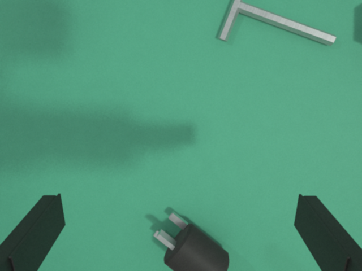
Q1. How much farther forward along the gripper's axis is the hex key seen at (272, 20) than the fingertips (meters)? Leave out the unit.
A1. 0.116

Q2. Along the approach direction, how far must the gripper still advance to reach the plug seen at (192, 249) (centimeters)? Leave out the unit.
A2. 7.0

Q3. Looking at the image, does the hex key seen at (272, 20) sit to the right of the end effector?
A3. yes

